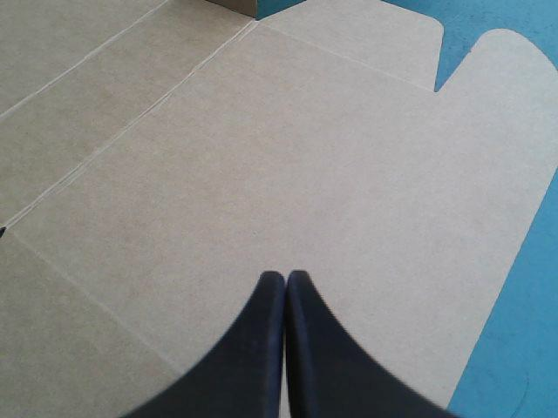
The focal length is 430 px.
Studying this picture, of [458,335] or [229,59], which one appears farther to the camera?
[229,59]

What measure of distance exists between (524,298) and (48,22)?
1.481 ft

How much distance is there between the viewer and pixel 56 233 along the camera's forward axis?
28.1 centimetres

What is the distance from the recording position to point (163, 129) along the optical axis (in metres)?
0.333

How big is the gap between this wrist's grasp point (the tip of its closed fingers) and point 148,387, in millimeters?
147

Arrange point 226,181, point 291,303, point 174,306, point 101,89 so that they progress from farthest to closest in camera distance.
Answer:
point 101,89 → point 226,181 → point 174,306 → point 291,303

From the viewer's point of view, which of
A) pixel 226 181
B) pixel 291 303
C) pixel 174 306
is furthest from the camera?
pixel 226 181

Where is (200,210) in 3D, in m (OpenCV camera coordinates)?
(-0.052, 0.015, 0.292)

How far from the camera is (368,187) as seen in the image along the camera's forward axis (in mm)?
302

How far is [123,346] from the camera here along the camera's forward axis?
24.1 cm

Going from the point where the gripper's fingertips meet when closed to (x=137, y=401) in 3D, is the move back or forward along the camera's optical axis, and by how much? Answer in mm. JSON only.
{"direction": "forward", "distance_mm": 103}

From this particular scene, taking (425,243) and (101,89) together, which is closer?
(425,243)

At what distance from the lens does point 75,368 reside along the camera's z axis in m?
0.235

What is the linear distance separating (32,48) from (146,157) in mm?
175

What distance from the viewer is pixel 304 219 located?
0.287 meters

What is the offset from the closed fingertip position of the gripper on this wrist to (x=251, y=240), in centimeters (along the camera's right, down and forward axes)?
(-1.9, 0.2, 15.6)

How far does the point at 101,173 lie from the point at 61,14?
207 mm

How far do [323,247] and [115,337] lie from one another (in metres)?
0.133

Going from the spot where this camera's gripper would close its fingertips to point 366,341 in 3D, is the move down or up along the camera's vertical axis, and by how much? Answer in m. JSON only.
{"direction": "down", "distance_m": 0.054}

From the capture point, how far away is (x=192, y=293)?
0.258m

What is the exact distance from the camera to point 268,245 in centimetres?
27.6

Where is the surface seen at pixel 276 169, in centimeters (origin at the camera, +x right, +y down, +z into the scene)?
(-0.1, -1.4, 31.1)

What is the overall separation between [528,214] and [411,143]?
0.091 m

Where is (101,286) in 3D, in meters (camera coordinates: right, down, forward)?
(-0.106, 0.059, 0.261)

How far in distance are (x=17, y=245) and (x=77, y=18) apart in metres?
0.241

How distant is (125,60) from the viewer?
37.9 centimetres
